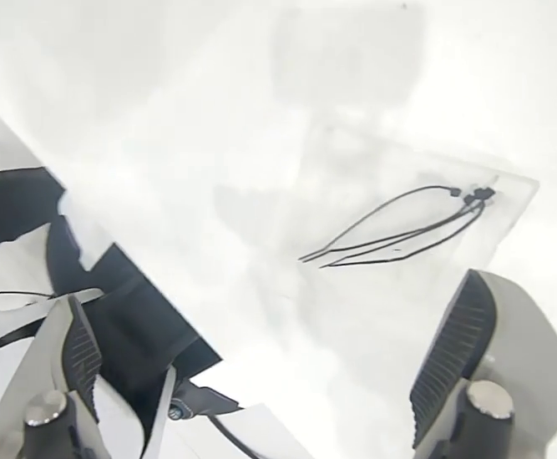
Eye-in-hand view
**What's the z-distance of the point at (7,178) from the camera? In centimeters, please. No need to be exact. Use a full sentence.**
The point at (7,178) sits 66 centimeters from the camera.

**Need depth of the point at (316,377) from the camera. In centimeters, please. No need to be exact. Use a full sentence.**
In this image, the depth of the point at (316,377) is roughly 25 centimeters.

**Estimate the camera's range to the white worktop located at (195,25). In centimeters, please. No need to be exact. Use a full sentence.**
Relative to the camera, the white worktop located at (195,25) sits at a depth of 20 centimeters.

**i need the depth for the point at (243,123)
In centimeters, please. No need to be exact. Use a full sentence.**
The range from the camera to the point at (243,123) is 21 centimeters.

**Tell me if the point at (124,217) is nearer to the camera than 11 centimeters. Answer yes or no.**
no

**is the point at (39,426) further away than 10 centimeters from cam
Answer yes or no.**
no

